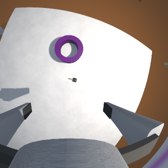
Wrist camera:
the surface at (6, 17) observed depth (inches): 35.0
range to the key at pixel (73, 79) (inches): 15.7
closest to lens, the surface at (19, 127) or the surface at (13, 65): surface at (13, 65)
